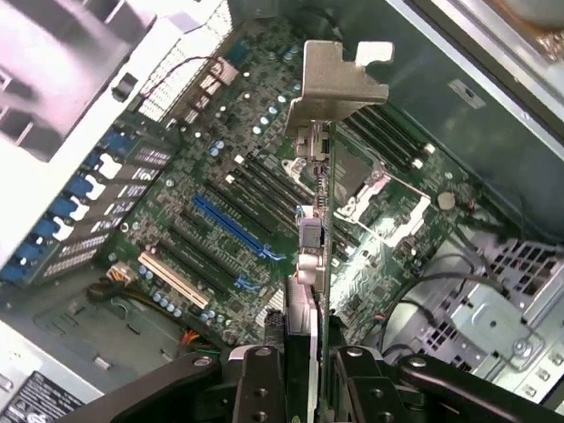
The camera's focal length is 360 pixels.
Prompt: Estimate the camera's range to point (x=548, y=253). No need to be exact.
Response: about 13 inches

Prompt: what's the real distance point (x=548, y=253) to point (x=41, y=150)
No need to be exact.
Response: about 21 inches

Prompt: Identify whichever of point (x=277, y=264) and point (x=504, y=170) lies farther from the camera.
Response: point (x=277, y=264)

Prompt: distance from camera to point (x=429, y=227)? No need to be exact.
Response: about 15 inches

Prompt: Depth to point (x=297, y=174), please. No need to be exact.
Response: about 15 inches

